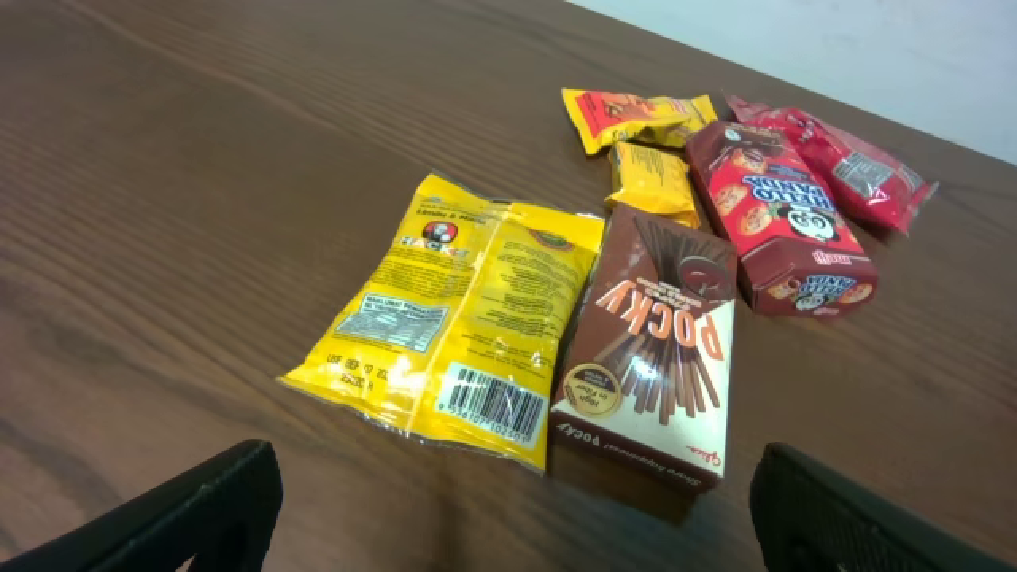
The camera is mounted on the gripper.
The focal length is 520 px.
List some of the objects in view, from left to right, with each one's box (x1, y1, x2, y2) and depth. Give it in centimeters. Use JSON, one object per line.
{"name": "yellow snack bag", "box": [280, 175, 604, 470], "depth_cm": 22.3}
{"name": "brown Pocky box", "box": [550, 205, 737, 493], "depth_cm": 22.6}
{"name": "yellow snack bag", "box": [563, 89, 717, 154], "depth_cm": 37.4}
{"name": "yellow snack bag", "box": [605, 141, 699, 229], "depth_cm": 33.1}
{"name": "brown Pocky box", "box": [688, 122, 877, 318], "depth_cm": 28.1}
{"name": "red snack packet", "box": [726, 97, 938, 234], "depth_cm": 35.8}

